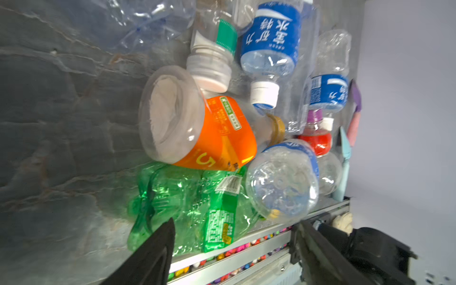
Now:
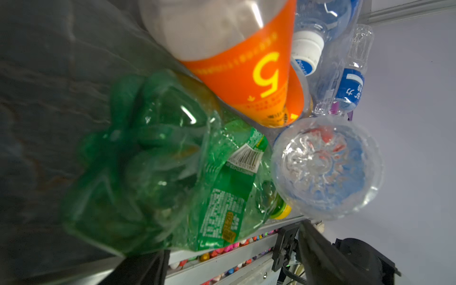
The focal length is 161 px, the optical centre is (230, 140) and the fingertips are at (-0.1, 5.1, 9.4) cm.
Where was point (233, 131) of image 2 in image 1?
[210, 176]
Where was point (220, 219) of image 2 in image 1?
[219, 229]
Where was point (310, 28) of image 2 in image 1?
[263, 79]
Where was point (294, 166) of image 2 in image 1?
[261, 188]
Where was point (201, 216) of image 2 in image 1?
[204, 230]
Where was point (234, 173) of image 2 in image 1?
[224, 196]
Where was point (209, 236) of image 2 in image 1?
[212, 242]
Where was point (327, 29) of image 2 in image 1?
[278, 73]
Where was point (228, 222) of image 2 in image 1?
[225, 230]
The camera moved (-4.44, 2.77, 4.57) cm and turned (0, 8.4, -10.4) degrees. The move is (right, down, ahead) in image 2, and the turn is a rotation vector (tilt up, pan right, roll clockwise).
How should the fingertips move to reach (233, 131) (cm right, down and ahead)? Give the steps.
In image 1: (210, 176)
Lens distortion: small
Without the rotation = (210, 176) rotated by (0, -8.4, 10.4) degrees = (179, 171)
Shift in x = 179 - 233 = -54 px
Pixels from centre = 179 - 230 = -51 px
Depth = (focal length * move right - pixels from centre * move ahead) / shift = (161 * (-4.44) - (-51) * 4.57) / (-54) = (-714.84 - (-233.07)) / (-54) = -481.77 / (-54) = 8.9 cm
Right of the camera = (x - centre x) * depth / focal length = (233 - 230) * 8.9 / 161 = 0.2 cm
Down from the camera = (y - centre y) * depth / focal length = (131 - 140) * 8.9 / 161 = -0.5 cm
Offset = (right, down, depth) - fingertips = (0.2, -0.5, 8.9) - (-0.1, 5.1, 9.4) = (0.3, -5.6, -0.5) cm
Between the fingers? no
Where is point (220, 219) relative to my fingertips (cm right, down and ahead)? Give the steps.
In image 1: (219, 229)
Lens distortion: small
Without the rotation = (219, 229) rotated by (0, -8.4, 10.4) degrees = (178, 226)
Shift in x = 178 - 220 = -42 px
Pixels from centre = 178 - 230 = -52 px
Depth = (focal length * move right - pixels from centre * move ahead) / shift = (161 * (-4.44) - (-52) * 4.57) / (-42) = (-714.84 - (-237.64)) / (-42) = -477.2 / (-42) = 11.4 cm
Right of the camera ~ -0.8 cm
Down from the camera ~ 5.3 cm
Offset = (right, down, depth) - fingertips = (-0.8, 5.3, 11.4) - (-0.1, 5.1, 9.4) = (-0.7, 0.2, 2.0) cm
Between the fingers? no
